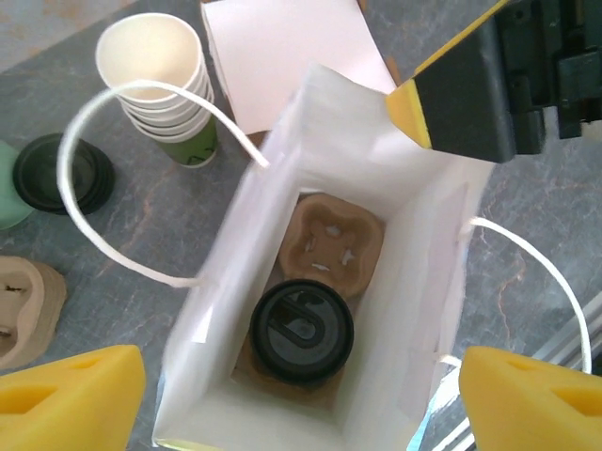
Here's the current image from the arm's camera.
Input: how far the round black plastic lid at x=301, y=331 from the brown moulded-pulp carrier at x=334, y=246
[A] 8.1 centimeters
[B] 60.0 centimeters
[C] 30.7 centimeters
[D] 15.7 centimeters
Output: [D] 15.7 centimeters
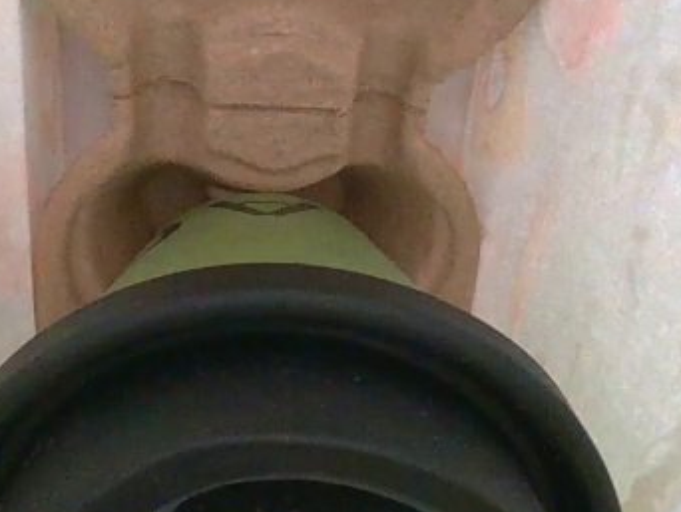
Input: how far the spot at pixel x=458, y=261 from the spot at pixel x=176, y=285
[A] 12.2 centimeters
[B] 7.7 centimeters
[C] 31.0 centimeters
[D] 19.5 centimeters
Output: [A] 12.2 centimeters
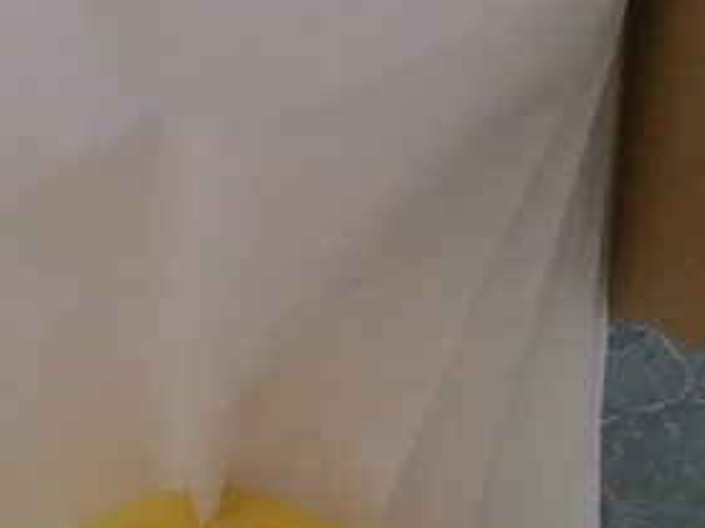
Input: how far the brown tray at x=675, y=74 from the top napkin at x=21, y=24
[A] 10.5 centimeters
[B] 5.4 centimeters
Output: [B] 5.4 centimeters
